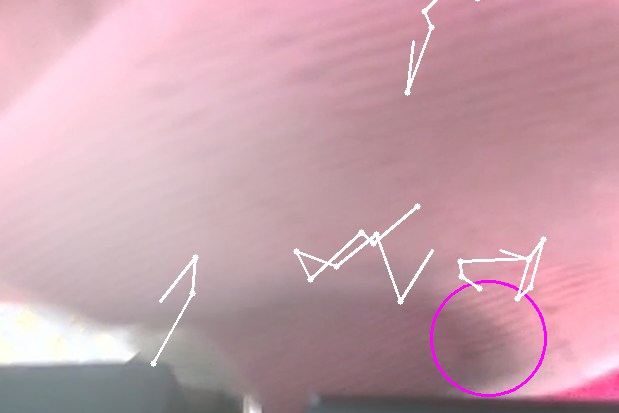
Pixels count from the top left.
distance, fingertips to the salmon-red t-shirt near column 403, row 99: 85 millimeters
